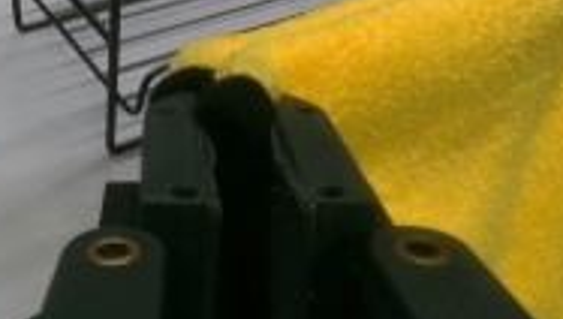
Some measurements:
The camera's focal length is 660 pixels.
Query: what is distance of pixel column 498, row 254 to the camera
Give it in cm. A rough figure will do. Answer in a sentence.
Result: It's 15 centimeters away.
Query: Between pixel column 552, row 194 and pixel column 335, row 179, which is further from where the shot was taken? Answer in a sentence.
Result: Pixel column 552, row 194 lies farther out.
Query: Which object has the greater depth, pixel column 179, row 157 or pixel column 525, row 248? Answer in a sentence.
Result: Pixel column 525, row 248 is further.
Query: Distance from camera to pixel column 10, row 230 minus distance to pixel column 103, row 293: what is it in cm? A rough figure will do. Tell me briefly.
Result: Looks like 19 centimeters.
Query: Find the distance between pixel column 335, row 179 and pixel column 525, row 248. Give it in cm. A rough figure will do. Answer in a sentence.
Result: It's about 9 centimeters.
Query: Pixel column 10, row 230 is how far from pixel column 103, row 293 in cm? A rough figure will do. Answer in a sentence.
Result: They're about 21 centimeters apart.
